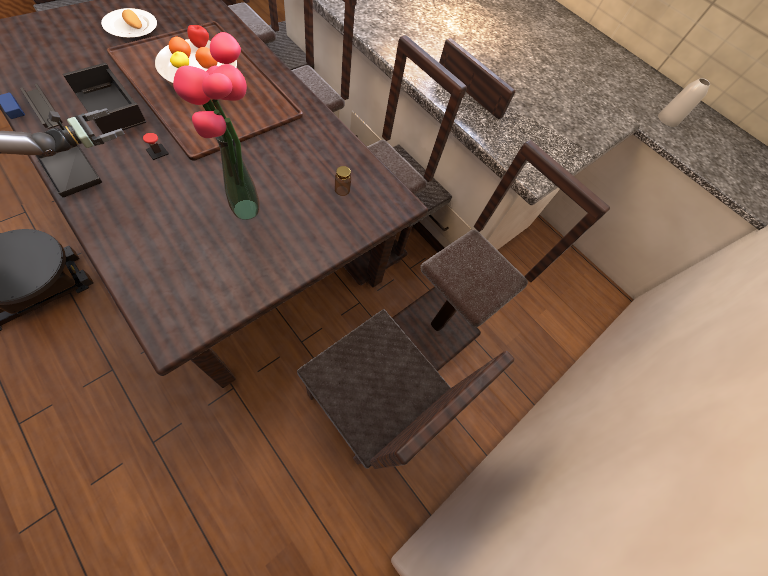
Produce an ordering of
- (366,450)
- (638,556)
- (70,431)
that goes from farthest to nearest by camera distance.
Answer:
(70,431)
(366,450)
(638,556)

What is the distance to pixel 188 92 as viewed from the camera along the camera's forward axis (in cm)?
103.0

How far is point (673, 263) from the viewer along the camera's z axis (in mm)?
2238

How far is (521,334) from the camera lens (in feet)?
7.64

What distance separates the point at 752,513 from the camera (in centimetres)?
58.0

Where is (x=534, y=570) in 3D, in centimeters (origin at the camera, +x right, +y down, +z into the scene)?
(34.9, 65.4, 85.6)

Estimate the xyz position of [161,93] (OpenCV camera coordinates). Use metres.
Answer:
(-1.056, -0.923, 1.755)

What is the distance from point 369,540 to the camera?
1.72m

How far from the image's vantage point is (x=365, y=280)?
2.23 m

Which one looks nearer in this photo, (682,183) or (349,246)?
(349,246)

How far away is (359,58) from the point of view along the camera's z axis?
6.868 ft

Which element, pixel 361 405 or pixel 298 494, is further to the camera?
pixel 298 494

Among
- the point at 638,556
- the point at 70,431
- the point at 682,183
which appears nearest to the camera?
the point at 638,556

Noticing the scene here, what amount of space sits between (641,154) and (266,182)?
2.02 metres

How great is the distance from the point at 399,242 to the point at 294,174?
0.79 meters

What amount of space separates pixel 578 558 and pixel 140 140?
2.10 meters

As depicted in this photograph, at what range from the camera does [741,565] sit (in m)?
0.53

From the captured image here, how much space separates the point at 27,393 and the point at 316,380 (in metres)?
1.48

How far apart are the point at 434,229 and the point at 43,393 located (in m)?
2.26

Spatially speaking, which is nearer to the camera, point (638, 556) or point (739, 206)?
point (638, 556)

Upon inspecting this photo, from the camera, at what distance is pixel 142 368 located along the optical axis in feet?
6.29

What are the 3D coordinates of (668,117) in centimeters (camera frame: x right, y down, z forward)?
(153.6, -92.1, 199.7)

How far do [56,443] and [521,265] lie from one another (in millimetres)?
2763
